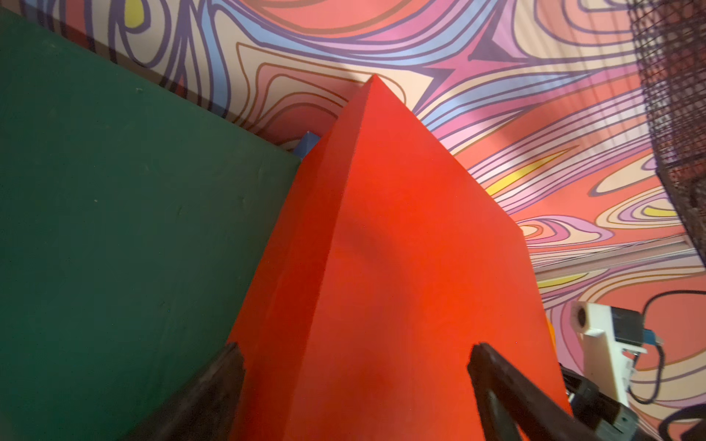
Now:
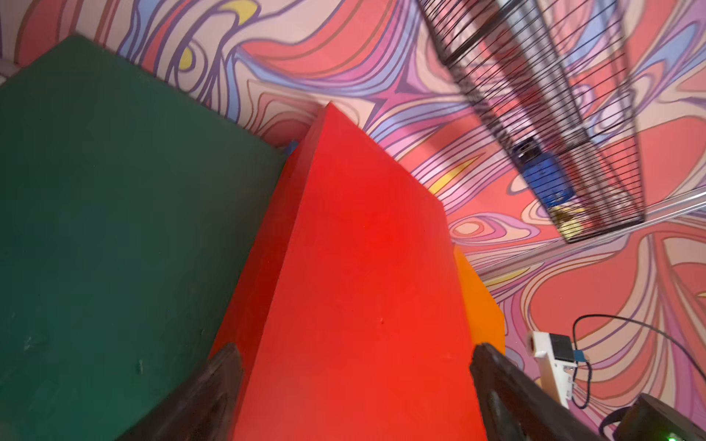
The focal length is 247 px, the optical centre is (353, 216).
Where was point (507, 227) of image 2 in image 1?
[573, 230]
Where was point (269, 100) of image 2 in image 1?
[273, 74]
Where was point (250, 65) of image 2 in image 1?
[238, 18]
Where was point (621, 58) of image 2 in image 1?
out of view
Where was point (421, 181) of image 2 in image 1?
[479, 180]
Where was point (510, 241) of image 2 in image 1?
[570, 245]
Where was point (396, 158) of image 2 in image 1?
[452, 152]
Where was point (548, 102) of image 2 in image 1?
out of view
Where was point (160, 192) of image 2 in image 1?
[82, 266]
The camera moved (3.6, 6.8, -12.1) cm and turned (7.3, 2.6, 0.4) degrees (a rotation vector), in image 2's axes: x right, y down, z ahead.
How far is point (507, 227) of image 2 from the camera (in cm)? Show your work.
Match in image 1: (573, 230)
Lens distortion: small
Without the rotation = (573, 230) rotated by (-7.3, -2.6, -0.4) degrees = (557, 259)
Parallax in x = 557 − 507 = 50 px
Pixels from centre = 557 − 353 = 204 px
Depth = (focal length × move right − pixels from centre × move ahead) / parallax = (247 × 3.6 − 204 × (-12.1)) / 50 = (889.2 − (-2468.4)) / 50 = 3357.6 / 50 = 67.2 cm
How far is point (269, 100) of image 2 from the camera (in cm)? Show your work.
Match in image 1: (273, 74)
Lens distortion: small, but non-square pixels can throw off triangulation
Depth ≈ 38.2 cm
